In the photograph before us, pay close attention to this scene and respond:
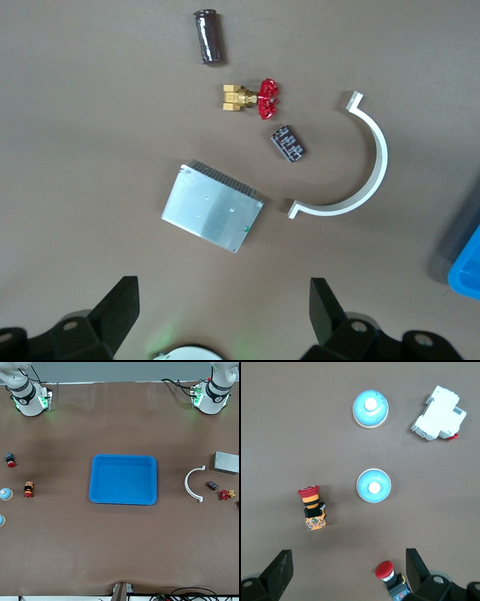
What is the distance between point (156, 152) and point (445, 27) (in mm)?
420

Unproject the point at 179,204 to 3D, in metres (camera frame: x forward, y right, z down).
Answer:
(0.440, -0.095, 0.033)

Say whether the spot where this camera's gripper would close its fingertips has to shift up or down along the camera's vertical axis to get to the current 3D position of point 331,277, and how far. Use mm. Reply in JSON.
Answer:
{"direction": "down", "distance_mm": 98}

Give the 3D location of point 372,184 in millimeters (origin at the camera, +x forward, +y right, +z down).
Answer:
(410, 184, 1)

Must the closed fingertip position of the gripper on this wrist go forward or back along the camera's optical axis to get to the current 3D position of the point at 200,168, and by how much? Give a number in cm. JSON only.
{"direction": "forward", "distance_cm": 26.8}

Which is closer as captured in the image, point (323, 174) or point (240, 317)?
point (323, 174)

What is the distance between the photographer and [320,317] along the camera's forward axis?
0.421ft

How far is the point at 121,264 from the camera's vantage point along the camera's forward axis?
1.770 feet

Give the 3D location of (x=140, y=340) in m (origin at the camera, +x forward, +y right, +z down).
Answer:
(0.601, -0.214, 0.327)

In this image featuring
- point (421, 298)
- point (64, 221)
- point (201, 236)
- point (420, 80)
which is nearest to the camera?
point (420, 80)

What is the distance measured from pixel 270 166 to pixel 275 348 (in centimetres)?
36.6

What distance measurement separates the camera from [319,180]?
0.439 metres

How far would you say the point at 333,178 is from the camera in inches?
17.12

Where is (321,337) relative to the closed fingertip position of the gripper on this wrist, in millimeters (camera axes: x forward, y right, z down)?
(-38, 45, 5)

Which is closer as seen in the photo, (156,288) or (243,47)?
(243,47)

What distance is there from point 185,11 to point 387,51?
26.8 cm

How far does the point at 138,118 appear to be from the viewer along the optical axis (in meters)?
0.440

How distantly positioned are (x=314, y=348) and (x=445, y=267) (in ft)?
1.607

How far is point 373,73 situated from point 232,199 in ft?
0.834

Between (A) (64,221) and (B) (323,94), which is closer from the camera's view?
(B) (323,94)

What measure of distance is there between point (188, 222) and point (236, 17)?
29.6cm

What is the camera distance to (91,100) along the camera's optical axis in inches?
17.25

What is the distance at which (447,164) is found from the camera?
16.03 inches

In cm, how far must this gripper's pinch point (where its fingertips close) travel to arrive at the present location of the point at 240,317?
43.0

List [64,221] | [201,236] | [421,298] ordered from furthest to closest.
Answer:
[64,221] > [421,298] > [201,236]

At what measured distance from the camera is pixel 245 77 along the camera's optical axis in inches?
15.84

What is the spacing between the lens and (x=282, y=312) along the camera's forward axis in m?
0.531
